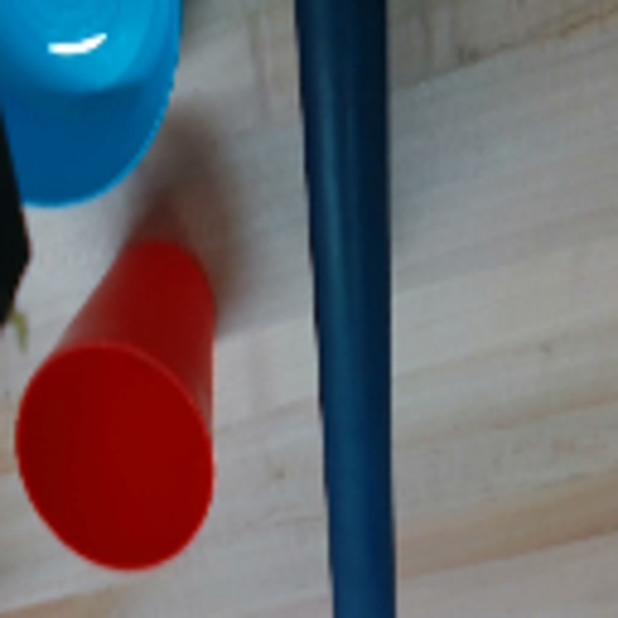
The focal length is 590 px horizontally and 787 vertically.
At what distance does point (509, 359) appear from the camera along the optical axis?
0.958 ft

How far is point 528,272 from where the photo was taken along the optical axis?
27.7 centimetres

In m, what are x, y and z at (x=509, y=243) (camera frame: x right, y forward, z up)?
(0.090, 0.272, 0.022)

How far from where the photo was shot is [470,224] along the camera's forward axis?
0.269 meters

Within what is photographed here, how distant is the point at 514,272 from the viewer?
10.89 inches

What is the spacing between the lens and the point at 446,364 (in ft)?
0.965

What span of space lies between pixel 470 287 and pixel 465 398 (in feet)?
0.150

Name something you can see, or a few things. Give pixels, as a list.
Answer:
- bowl (84, 84)
- cup (118, 446)

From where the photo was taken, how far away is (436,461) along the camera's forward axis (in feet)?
1.023

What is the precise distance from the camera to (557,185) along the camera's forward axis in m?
0.262

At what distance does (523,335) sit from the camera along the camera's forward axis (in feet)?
0.944

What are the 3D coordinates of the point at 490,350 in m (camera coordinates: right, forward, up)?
(0.087, 0.290, -0.015)
